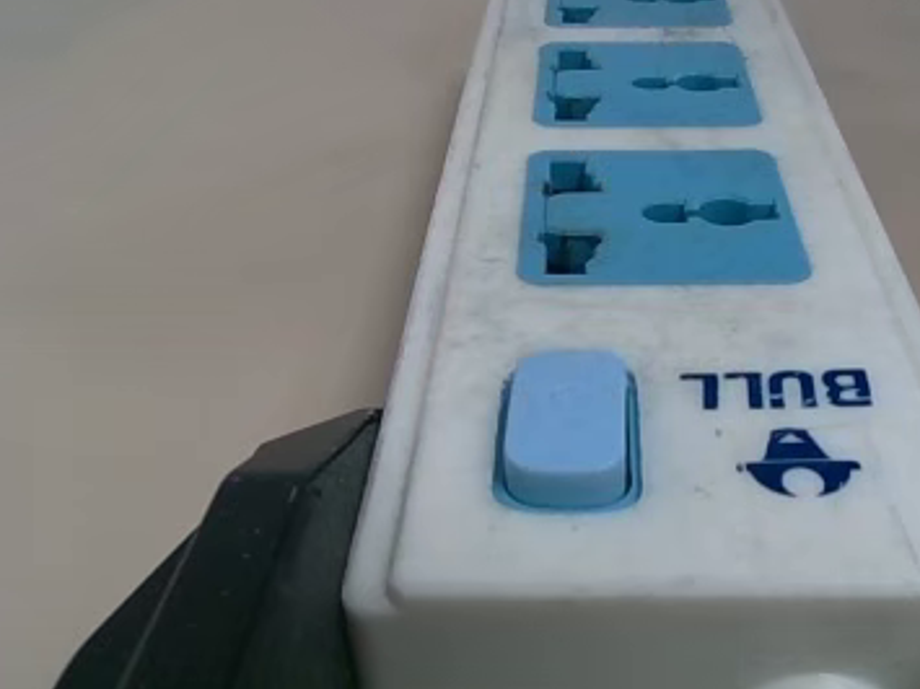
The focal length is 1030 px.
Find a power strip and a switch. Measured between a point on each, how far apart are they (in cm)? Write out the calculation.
Power strip: at (688, 524), depth ≈ 8.4 cm
Switch: at (566, 420), depth ≈ 8.9 cm
Gap in the image plane ≈ 1.3 cm
Depth gap = 8.9 − 8.4 = 0.5 cm
Distance = √(gap in the image plane² + depth gap²) = √(1.3² + 0.5²) = 1.4 cm
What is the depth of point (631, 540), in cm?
8.3
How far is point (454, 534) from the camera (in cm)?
8.2
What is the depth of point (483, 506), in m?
0.09
